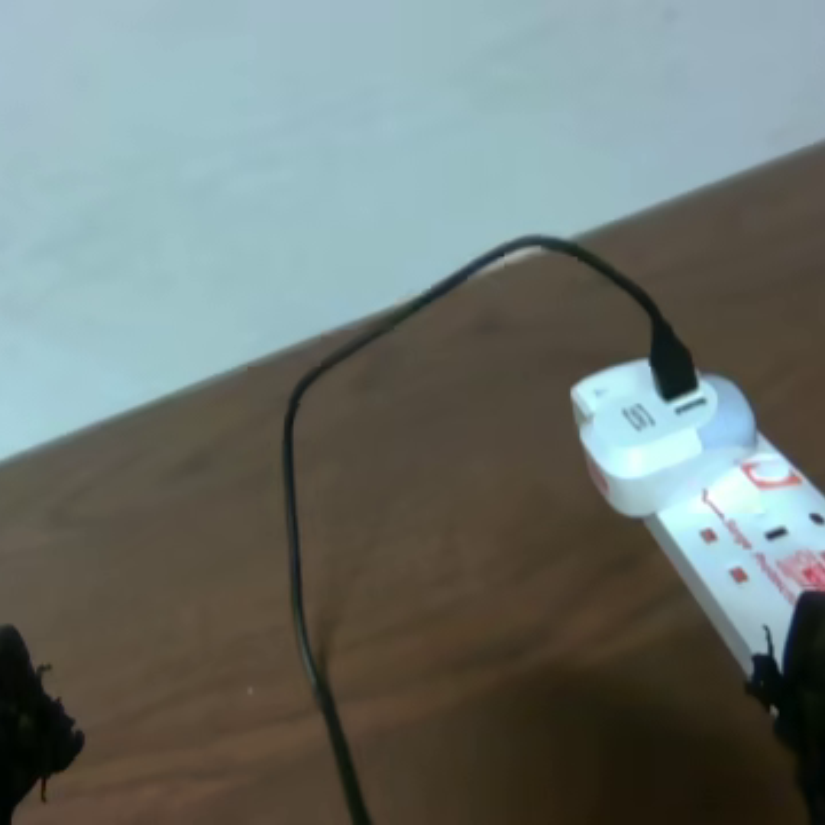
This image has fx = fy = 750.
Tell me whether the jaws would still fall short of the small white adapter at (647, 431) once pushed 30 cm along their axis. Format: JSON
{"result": false}
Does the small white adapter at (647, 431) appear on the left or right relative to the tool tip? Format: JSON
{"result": "right"}
